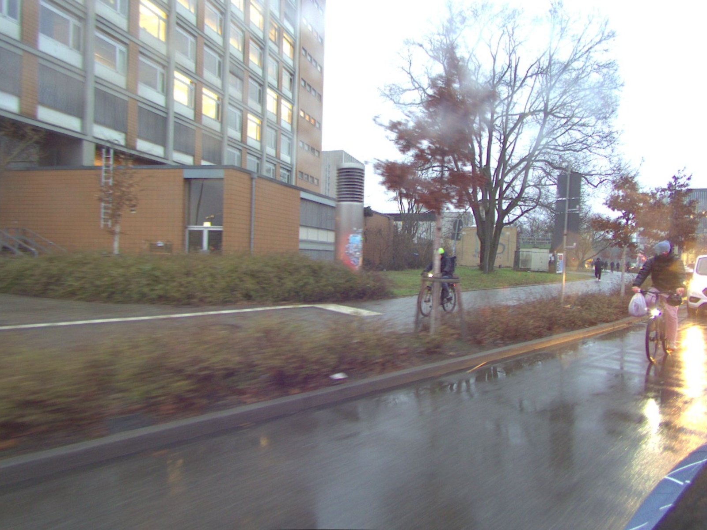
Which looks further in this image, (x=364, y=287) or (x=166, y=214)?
(x=166, y=214)

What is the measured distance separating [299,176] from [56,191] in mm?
32890

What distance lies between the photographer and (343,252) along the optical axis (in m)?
14.4

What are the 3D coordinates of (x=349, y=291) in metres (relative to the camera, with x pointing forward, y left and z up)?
(13.40, 0.13, -0.77)

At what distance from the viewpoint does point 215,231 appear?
22315mm

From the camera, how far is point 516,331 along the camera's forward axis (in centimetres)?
853

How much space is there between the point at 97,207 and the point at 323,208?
42.6 ft

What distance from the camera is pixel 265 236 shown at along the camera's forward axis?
2175cm

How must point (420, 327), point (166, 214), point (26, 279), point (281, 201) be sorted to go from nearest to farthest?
1. point (420, 327)
2. point (26, 279)
3. point (166, 214)
4. point (281, 201)

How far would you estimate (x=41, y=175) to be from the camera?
21.4 m

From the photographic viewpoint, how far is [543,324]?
30.5 ft

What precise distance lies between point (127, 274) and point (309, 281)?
4.97m

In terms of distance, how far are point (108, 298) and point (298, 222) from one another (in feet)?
47.4

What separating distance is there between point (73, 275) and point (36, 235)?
13021 millimetres

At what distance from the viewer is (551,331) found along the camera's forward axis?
9.67 metres

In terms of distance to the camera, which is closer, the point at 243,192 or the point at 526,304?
the point at 526,304

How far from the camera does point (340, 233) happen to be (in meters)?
14.4

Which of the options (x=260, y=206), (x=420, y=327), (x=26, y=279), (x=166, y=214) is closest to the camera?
(x=420, y=327)

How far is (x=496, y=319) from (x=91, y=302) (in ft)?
32.2

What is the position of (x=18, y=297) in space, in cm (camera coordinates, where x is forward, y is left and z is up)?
(1152, 921, -85)

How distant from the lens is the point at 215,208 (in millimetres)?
22320

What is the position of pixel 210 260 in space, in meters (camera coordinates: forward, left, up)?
(12.12, 4.05, 0.11)

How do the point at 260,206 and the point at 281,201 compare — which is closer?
the point at 260,206
